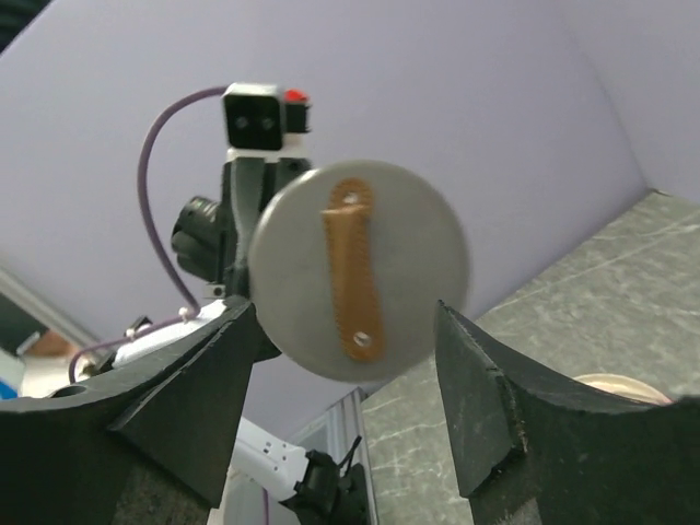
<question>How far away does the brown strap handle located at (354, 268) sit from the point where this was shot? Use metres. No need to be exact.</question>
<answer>0.19 m</answer>
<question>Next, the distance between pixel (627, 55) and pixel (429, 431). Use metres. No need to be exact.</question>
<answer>0.67 m</answer>
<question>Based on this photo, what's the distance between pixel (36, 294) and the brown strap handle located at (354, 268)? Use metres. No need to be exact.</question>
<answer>0.83 m</answer>
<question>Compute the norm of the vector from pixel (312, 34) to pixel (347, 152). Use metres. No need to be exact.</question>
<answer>0.19 m</answer>
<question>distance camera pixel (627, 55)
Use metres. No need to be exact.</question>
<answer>0.65 m</answer>
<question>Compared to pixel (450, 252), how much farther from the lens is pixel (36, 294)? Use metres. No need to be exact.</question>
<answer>0.58 m</answer>
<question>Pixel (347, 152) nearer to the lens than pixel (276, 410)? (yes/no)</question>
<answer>yes</answer>
